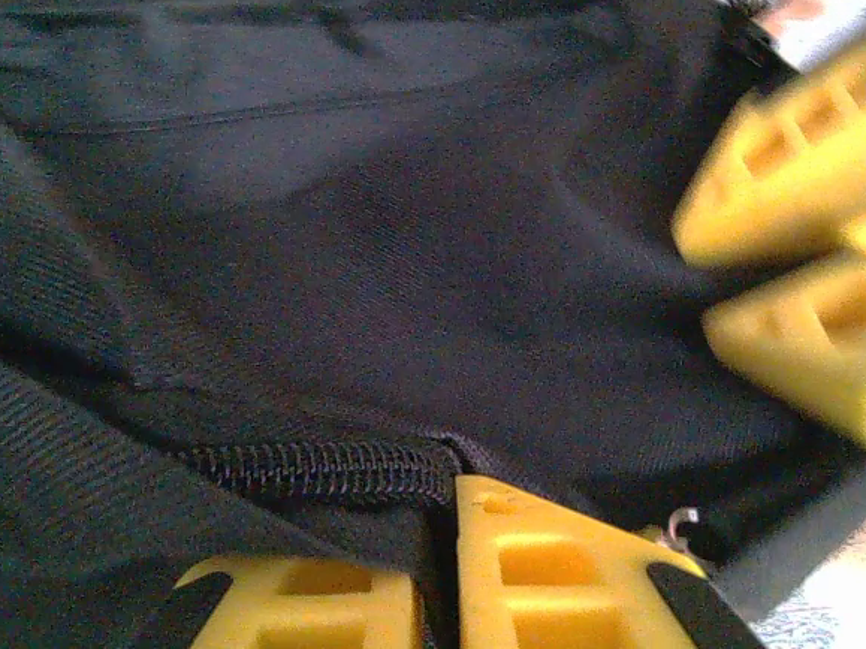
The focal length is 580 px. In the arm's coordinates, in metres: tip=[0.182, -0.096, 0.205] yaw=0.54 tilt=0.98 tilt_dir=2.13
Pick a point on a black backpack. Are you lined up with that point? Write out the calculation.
Black backpack: pixel (310, 248)
Where the gripper would land if it went straight down: (438, 504)
Gap right in the picture ≈ -0.039 m
Gap up in the picture ≈ 0.083 m
Picture right, in the arm's axes = (cos(yaw), sin(yaw)) = (cos(0.54), sin(0.54)) = (0.858, 0.514)
Picture up, in the arm's axes = (-sin(yaw), cos(yaw)) = (-0.514, 0.858)
Move = gap right × picture right + gap up × picture up = -0.039 × (0.858, 0.514) + 0.083 × (-0.514, 0.858) = (-0.076, 0.051) m
Goal = tip + move = (0.182, -0.096) + (-0.076, 0.051) = (0.106, -0.045) m
Distance to move = √((-0.076)² + 0.051²) = 0.092 m
Lined up (within 0.02 m)? 0.092 ≥ 0.02, so no
